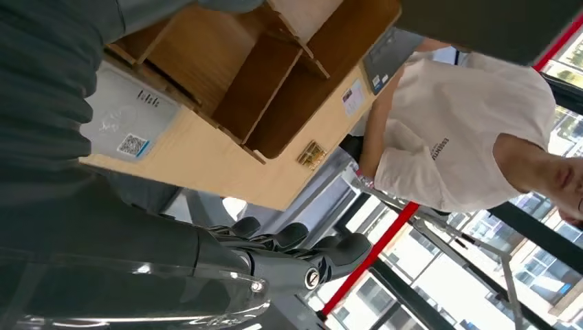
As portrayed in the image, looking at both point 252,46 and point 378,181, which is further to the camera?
point 378,181

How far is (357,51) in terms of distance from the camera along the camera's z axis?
0.273 m

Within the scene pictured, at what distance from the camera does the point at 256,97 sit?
268 mm

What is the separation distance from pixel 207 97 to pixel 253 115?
5.3 centimetres

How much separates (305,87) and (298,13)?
0.071m

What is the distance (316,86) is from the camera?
0.926 feet

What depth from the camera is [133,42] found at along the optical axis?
20.4cm

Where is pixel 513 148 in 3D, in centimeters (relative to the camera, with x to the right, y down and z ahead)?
(60.3, -5.5, 79.2)

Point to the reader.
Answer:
(128, 119)

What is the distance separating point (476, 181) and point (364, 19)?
730mm

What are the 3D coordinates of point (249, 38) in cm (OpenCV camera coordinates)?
(-3.8, -12.3, 27.7)

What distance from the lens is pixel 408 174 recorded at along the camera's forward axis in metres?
0.907

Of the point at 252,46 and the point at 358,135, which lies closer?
the point at 252,46

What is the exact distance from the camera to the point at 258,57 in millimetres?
276

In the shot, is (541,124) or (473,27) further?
(541,124)

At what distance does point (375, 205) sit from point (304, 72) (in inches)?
133.67

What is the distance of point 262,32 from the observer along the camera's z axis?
27.9 centimetres

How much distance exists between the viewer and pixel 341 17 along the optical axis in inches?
11.53
